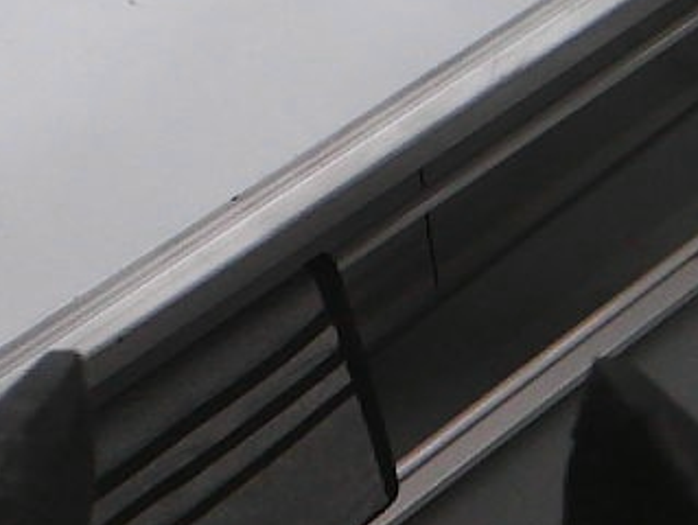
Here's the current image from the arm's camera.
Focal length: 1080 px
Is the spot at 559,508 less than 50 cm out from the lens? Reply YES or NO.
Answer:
NO
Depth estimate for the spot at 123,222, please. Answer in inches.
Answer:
13.6 in
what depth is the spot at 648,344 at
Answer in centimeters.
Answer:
122.7 cm
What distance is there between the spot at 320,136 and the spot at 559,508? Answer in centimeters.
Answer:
85.2 cm
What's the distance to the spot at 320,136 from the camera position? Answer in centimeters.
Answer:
36.6 cm
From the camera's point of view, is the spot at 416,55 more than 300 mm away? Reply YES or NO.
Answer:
YES
